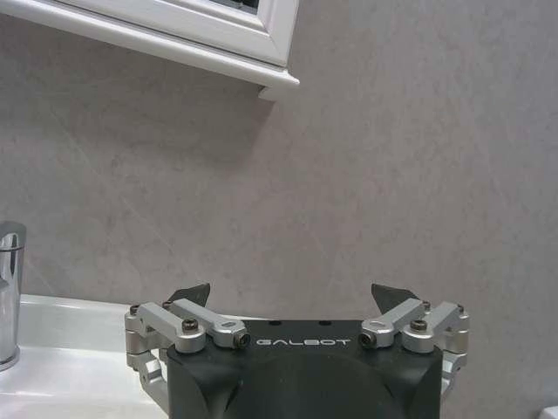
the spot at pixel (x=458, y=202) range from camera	65.6 cm
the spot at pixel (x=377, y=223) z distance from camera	62.4 cm
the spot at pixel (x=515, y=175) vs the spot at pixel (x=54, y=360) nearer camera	the spot at pixel (x=54, y=360)
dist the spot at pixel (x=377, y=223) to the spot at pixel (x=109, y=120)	47.7 cm
